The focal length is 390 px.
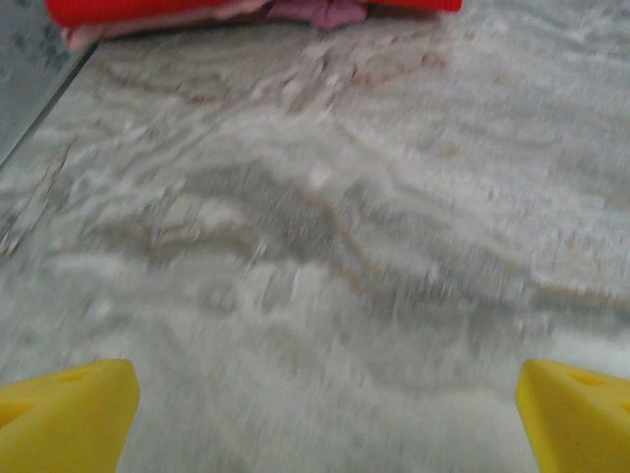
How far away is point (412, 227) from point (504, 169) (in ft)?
0.181

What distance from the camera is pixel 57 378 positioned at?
79 millimetres

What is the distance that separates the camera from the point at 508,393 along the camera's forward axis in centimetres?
13.2

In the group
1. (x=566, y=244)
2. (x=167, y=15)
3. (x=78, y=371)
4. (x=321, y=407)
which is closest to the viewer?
(x=78, y=371)

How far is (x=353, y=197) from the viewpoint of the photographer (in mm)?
182

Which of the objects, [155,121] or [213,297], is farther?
[155,121]

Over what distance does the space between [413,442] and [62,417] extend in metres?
0.103

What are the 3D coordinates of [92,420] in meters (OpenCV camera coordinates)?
(-0.047, 0.037, 0.078)

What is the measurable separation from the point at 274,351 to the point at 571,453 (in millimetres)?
99

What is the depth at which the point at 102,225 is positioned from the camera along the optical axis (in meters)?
0.189

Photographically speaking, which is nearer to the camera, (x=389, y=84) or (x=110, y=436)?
(x=110, y=436)

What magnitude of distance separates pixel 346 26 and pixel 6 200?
0.229 meters

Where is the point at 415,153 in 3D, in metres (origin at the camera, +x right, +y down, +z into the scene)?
(0.048, -0.042, 0.193)

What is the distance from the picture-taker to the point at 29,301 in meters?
0.171

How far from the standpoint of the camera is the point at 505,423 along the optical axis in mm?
127

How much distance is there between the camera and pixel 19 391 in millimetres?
73

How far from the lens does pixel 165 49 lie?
0.266 meters
